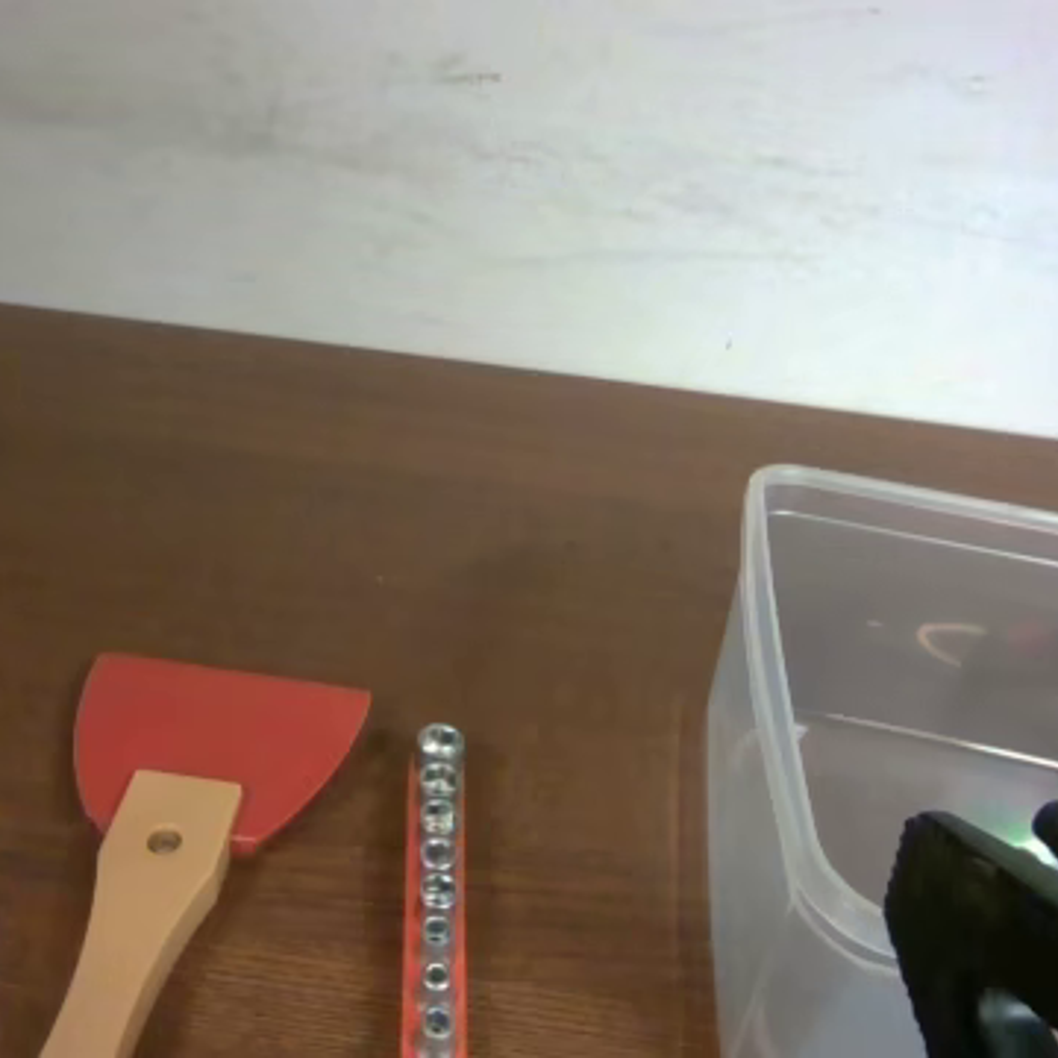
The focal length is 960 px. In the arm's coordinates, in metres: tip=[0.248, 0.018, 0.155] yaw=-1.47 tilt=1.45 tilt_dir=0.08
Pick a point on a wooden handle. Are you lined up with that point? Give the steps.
Wooden handle: at (171, 824)
Going straight down, the gripper lands: below the image
Gap right in the image ≈ -0.062 m
Gap up in the image ≈ 0.124 m
Image right, in the arm's axes = (cos(yaw), sin(yaw)) = (cos(-1.47), sin(-1.47)) = (0.101, -0.995)
Image up, in the arm's axes = (-sin(yaw), cos(yaw)) = (0.995, 0.101)
Move = gap right × image right + gap up × image up = -0.062 × (0.101, -0.995) + 0.124 × (0.995, 0.101) = (0.117, 0.074) m
Goal = tip + move = (0.248, 0.018) + (0.117, 0.074) = (0.365, 0.092) m
Distance to move = √(0.117² + 0.074²) = 0.138 m
Lined up (within 0.02 m)? 0.138 ≥ 0.02, so no
